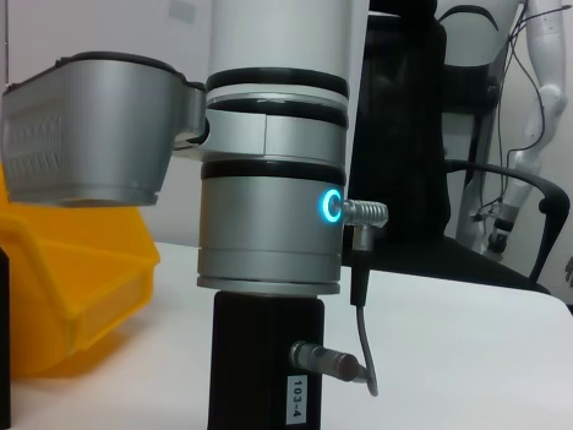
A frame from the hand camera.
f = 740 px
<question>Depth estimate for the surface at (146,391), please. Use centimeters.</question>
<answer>~51 cm</answer>
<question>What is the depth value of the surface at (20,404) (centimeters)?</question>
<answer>~48 cm</answer>
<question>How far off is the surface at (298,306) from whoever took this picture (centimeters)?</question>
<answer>~28 cm</answer>
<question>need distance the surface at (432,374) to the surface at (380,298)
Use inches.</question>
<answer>~6 in</answer>
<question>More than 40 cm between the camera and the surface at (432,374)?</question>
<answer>yes</answer>
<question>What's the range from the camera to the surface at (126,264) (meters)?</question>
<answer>~0.60 m</answer>
